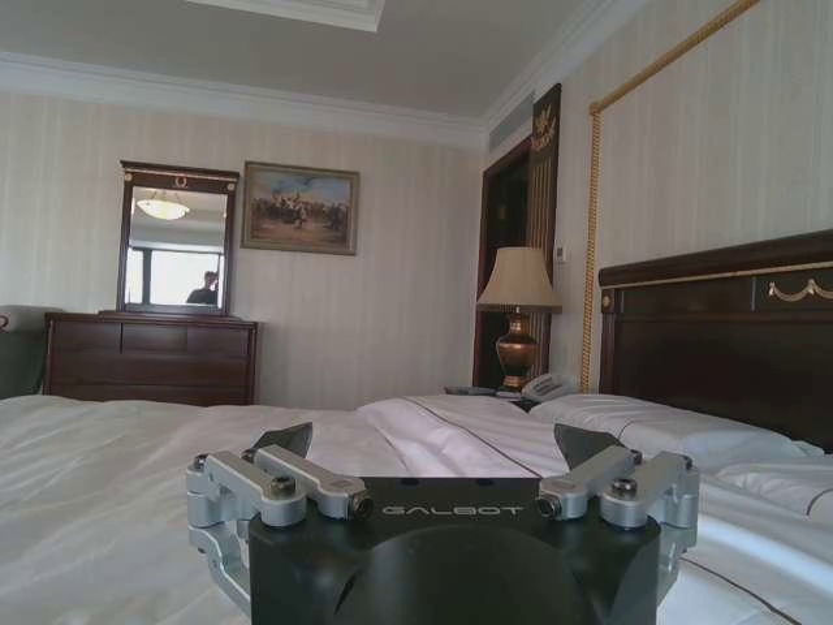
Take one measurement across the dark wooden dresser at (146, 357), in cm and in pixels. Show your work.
Physical size ≈ 113.7 cm
Opposite edges: (48, 353), (255, 363)
Size in the image = √((255 - 48)² + (363 - 353)²) = 207 px
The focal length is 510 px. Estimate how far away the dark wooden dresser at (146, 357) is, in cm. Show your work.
Depth = focal length × physical size / size in the image = 510 × 113.7 / 207 = 280.1 cm
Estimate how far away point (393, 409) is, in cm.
153.1
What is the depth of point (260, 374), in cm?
359.4
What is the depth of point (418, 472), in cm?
102.7
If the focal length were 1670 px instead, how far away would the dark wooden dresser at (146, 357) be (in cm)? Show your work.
Depth = focal length × physical size / size in the image = 1670 × 113.7 / 207 = 917.3 cm
